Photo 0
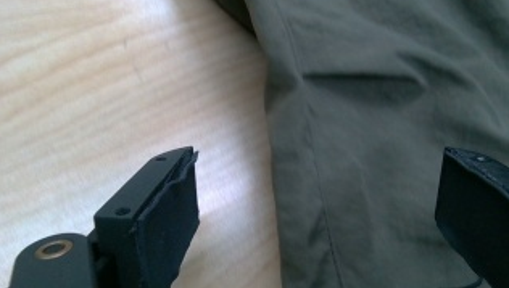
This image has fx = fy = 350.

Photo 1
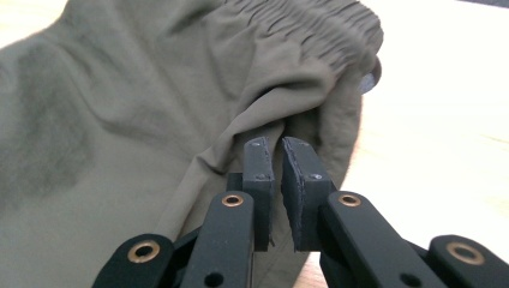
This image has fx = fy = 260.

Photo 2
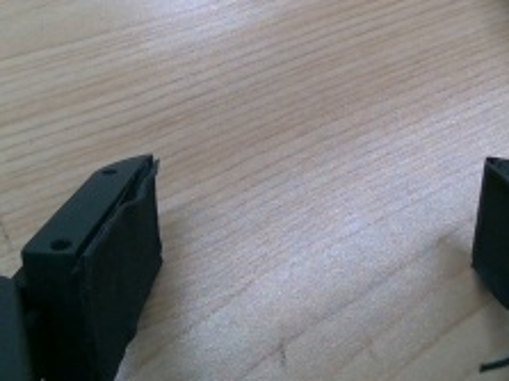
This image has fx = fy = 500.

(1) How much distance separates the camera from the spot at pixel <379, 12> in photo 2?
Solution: The camera is 0.135m from the spot at pixel <379, 12> in photo 2.
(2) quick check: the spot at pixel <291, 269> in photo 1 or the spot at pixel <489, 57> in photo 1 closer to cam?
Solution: The spot at pixel <291, 269> in photo 1 is in front.
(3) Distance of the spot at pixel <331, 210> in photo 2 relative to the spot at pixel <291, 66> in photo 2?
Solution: About 0.041m.
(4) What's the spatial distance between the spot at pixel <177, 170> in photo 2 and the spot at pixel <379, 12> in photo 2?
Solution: My estimate is 0.073m.
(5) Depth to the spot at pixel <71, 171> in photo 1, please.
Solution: The camera is 0.147m from the spot at pixel <71, 171> in photo 1.
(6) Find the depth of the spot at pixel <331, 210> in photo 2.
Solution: Depth: 0.109m.
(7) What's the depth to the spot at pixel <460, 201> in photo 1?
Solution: Estimated at 0.134m.
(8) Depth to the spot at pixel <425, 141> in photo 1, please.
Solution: Depth: 0.149m.
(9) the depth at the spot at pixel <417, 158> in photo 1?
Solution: 0.145m.
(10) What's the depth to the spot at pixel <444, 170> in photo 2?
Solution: Somewhere near 0.113m.
